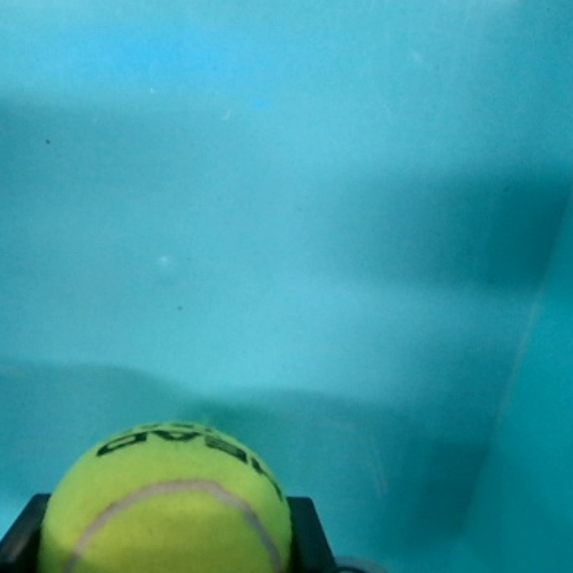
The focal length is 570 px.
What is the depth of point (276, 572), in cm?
12.4
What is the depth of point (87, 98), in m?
0.15
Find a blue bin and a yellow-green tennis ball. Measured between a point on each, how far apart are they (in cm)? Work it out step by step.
Blue bin: at (337, 213), depth: about 15.9 cm
Yellow-green tennis ball: at (161, 563), depth: about 11.6 cm
Gap across the image: about 9.2 cm
Depth gap = 15.9 - 11.6 = 4.3 cm
Total distance = sqrt(gap across the image^2 + depth gap^2) = sqrt(9.2^2 + 4.3^2) = 10.2 cm
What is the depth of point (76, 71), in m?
0.15
